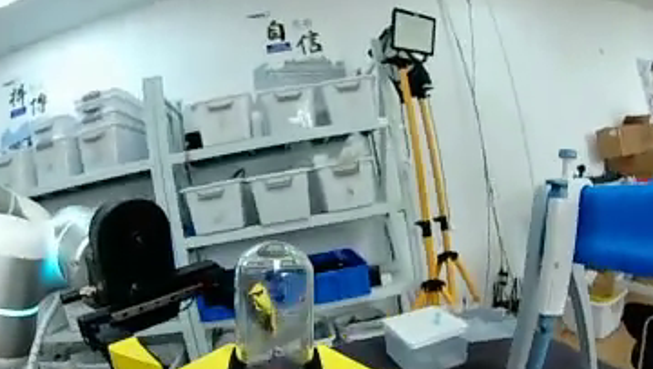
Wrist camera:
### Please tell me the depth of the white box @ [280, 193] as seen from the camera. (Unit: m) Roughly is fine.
1.76 metres

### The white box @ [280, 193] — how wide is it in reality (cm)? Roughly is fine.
26 centimetres

